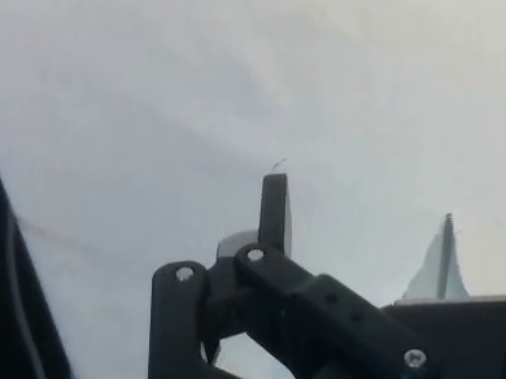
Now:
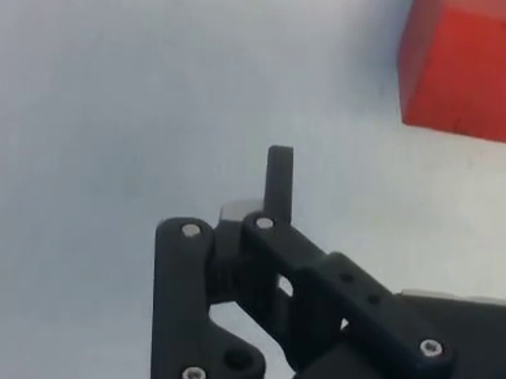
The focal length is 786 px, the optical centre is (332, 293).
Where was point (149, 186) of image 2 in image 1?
[113, 17]
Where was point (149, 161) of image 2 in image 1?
out of view
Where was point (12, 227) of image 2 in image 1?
[24, 61]
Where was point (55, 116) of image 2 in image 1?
out of view
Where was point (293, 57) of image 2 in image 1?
out of view
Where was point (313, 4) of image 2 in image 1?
out of view
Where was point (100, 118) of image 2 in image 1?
out of view
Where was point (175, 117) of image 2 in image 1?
out of view
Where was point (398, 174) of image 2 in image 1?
out of view
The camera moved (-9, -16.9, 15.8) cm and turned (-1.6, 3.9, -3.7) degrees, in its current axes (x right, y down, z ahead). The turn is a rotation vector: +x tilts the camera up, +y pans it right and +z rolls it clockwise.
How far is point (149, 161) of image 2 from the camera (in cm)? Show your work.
In image 1: out of view, so can't triangulate
Estimated depth ≈ 38.0 cm
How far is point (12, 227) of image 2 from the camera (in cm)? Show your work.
In image 1: (24, 61)
Lens distortion: small
Without the rotation = (24, 61) rotated by (1.6, -3.9, 3.7) degrees = (-25, 8)
Disparity in y = 8 - 227 = -219 px
Pixels from centre = 8 - 293 = -285 px
Depth = (focal length * move down - pixels from centre * move ahead) / disparity = (786 * (-16.9) - (-285) * 15.8) / (-219) = (-13283.4 - (-4503)) / (-219) = -8780.4 / (-219) = 40.1 cm
